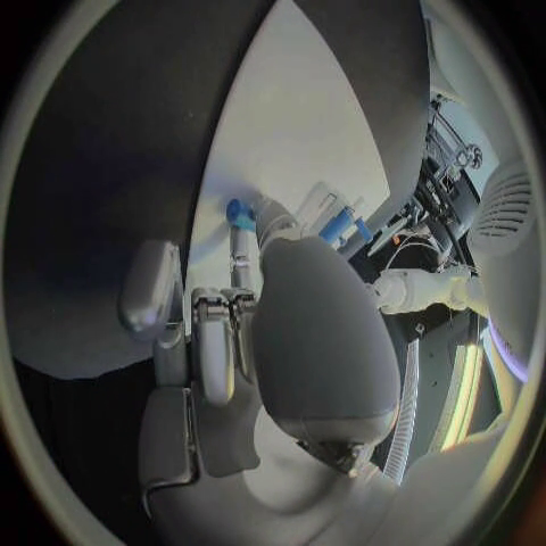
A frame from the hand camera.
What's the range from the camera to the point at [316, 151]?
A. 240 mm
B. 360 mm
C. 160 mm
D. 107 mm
D. 107 mm
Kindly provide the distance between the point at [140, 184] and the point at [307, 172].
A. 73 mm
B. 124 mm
B. 124 mm
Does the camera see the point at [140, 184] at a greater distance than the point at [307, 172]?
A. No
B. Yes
A. No
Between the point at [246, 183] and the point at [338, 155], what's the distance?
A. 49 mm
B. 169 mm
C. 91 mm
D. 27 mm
C. 91 mm
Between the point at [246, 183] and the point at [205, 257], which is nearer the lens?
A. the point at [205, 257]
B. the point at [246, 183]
B. the point at [246, 183]
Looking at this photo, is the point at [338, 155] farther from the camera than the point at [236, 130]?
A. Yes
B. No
A. Yes
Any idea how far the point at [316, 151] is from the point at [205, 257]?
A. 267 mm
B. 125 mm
B. 125 mm
